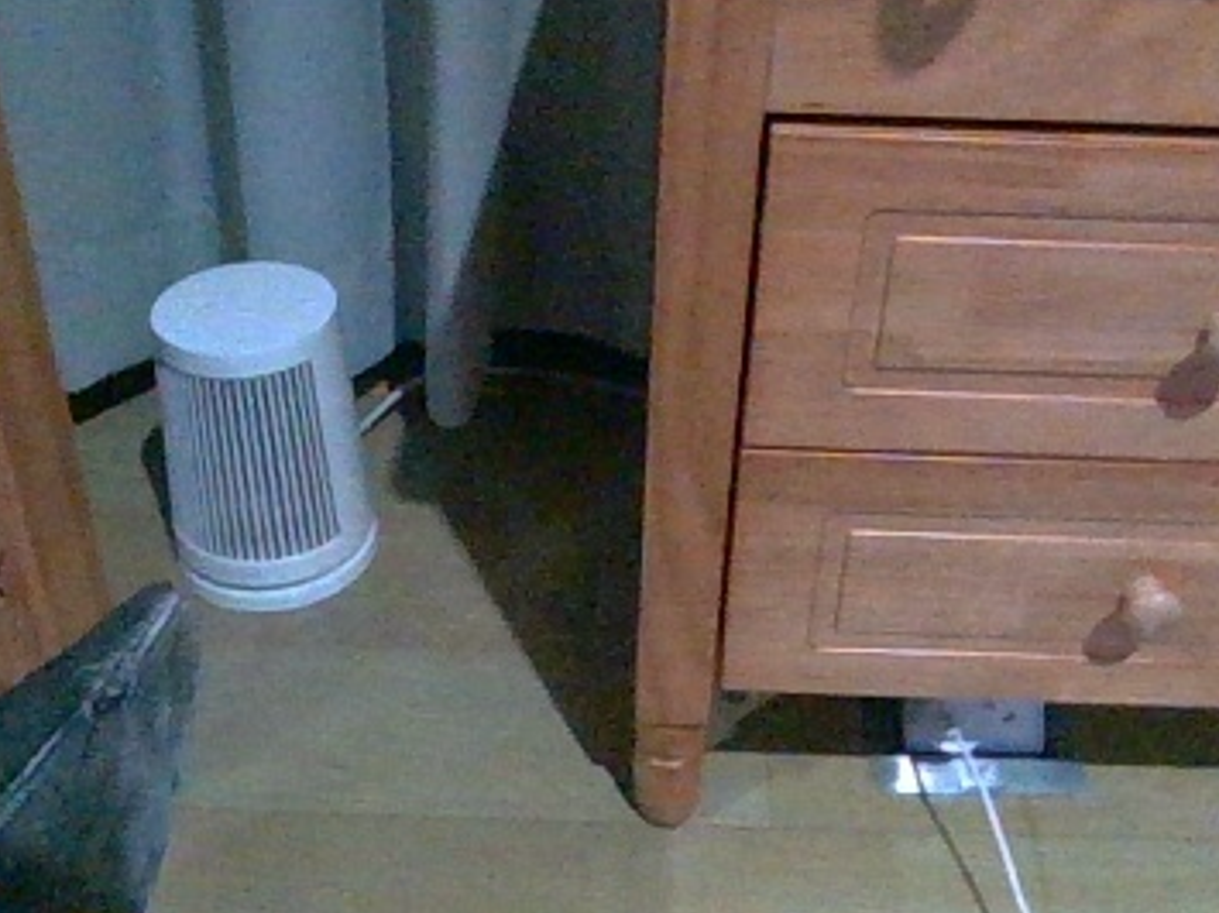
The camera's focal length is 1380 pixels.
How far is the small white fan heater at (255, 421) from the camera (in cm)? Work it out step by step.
Real span ≈ 21.6 cm
Edge pixels: (227, 265), (289, 606)
Span in the image = sqrt((289 - 227)^2 + (606 - 265)^2) = 347 px
Distance = focal length * real span / span in the image = 1380 * 21.6 / 347 = 85.9 cm
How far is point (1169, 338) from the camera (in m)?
0.541
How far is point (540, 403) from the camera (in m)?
1.037
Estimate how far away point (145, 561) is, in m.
0.859
